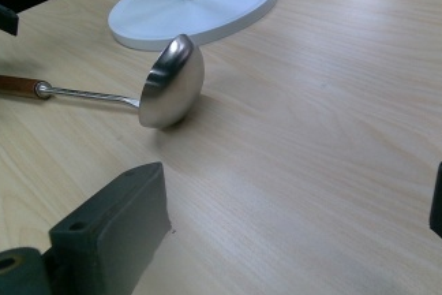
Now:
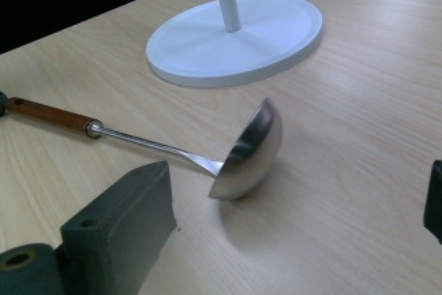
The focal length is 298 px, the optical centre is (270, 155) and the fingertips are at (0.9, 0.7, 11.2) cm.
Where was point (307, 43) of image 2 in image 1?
[262, 2]
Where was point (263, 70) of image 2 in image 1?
[221, 29]
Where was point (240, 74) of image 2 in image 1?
[199, 34]
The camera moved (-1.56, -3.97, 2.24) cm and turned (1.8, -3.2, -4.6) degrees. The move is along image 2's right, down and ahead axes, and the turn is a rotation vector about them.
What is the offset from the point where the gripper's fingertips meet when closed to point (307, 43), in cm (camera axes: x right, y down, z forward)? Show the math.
Same point in image 1: (262, 2)
Lens distortion: small
Without the rotation = (262, 2) rotated by (-1.8, 3.2, 4.6) degrees = (290, 14)
Shift in y = 14 - 43 = -29 px
Pixels from centre = 14 - 155 = -141 px
Depth = (focal length * move down - pixels from centre * move ahead) / shift = (298 * (-3.97) - (-141) * 2.24) / (-29) = (-1183.06 - (-315.84)) / (-29) = -867.22 / (-29) = 29.9 cm
Right of the camera = (x - centre x) * depth / focal length = (307 - 270) * 29.9 / 298 = 3.7 cm
Down from the camera = (y - centre y) * depth / focal length = (43 - 155) * 29.9 / 298 = -11.2 cm
Offset = (right, down, depth) - fingertips = (3.7, -11.2, 29.9) - (0.9, 0.7, 11.2) = (2.8, -11.9, 18.7) cm
If I closed now, would that point be between the fingertips? no
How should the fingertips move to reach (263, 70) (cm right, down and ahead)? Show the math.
Same point in image 1: (221, 29)
Lens distortion: small
Without the rotation = (221, 29) rotated by (-1.8, 3.2, 4.6) degrees = (248, 38)
Shift in y = 38 - 70 = -32 px
Pixels from centre = 38 - 155 = -117 px
Depth = (focal length * move down - pixels from centre * move ahead) / shift = (298 * (-3.97) - (-117) * 2.24) / (-32) = (-1183.06 - (-262.08)) / (-32) = -920.98 / (-32) = 28.8 cm
Right of the camera = (x - centre x) * depth / focal length = (263 - 270) * 28.8 / 298 = -0.7 cm
Down from the camera = (y - centre y) * depth / focal length = (70 - 155) * 28.8 / 298 = -8.2 cm
Offset = (right, down, depth) - fingertips = (-0.7, -8.2, 28.8) - (0.9, 0.7, 11.2) = (-1.6, -8.9, 17.6) cm
If I closed now, would that point be between the fingertips? no
